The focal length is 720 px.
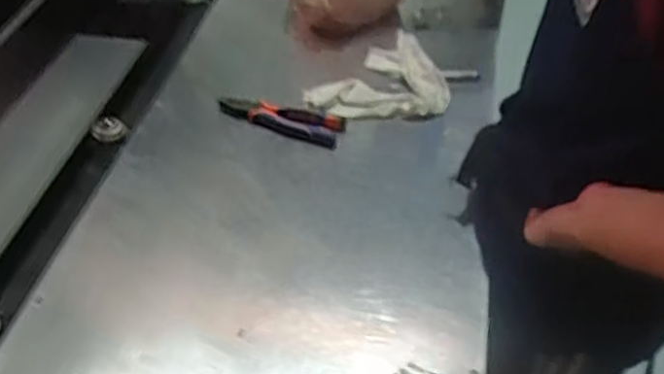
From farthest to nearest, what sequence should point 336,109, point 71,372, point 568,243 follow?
point 336,109, point 71,372, point 568,243

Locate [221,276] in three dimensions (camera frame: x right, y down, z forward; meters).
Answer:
(-0.127, 0.102, 0.808)

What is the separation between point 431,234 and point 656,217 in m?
0.321

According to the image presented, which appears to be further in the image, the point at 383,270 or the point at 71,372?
the point at 383,270

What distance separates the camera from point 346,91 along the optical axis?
40.39 inches

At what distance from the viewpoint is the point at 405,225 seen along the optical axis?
2.861ft

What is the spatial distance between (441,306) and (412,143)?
25.8 cm

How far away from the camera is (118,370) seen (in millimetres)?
727

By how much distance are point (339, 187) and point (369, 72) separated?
26.2cm

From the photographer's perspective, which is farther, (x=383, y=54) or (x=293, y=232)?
(x=383, y=54)

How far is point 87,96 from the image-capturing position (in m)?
0.991

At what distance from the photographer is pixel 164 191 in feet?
2.956

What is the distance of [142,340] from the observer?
2.463ft

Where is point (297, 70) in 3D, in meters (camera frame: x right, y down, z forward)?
(-0.054, -0.181, 1.121)

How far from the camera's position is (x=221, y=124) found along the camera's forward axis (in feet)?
3.279

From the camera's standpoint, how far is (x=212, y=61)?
108.4cm

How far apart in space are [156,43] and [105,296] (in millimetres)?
541

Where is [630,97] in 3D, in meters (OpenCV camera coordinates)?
(0.296, -0.088, 0.747)

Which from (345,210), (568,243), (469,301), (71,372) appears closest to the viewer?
(568,243)

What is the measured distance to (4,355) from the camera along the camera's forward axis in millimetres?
720

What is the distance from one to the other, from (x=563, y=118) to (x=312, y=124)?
33.9 centimetres

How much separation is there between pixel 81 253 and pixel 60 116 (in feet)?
0.768

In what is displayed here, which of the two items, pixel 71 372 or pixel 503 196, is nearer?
pixel 71 372
